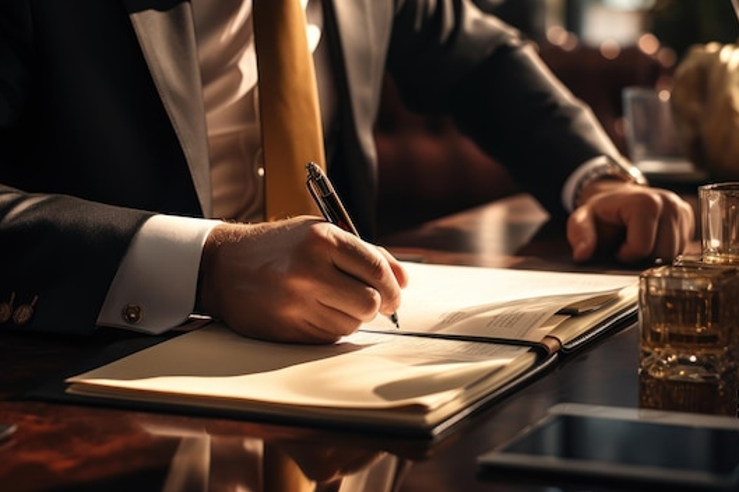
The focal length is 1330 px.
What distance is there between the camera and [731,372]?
0.96m

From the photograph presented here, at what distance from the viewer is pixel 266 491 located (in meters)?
0.72

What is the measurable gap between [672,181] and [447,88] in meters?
0.40

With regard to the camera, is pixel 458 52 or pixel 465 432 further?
pixel 458 52

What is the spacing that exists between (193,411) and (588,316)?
1.37 feet

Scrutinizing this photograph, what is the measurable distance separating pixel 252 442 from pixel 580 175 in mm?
1136

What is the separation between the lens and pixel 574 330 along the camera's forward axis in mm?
1095

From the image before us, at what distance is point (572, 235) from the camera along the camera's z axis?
1590mm

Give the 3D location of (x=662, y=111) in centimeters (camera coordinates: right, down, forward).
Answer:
(51, -23, 230)

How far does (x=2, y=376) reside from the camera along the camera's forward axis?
98cm

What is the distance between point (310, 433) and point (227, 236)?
364 mm

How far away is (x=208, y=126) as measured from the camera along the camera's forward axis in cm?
170

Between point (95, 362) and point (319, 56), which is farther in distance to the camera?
point (319, 56)

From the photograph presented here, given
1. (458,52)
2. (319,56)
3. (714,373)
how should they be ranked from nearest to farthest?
(714,373) < (319,56) < (458,52)

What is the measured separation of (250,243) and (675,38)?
3029 mm

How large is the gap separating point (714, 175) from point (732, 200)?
927mm

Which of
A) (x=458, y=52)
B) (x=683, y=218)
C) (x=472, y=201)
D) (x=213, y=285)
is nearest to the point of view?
(x=213, y=285)

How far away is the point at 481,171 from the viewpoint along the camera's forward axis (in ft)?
11.0

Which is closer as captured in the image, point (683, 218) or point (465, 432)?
point (465, 432)

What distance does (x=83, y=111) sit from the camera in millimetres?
1508

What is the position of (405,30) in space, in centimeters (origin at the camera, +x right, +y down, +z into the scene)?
(6, -36, 220)

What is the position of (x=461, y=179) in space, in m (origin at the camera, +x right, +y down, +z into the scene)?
(0.23, -0.17, 3.34)

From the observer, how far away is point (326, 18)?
6.06 ft
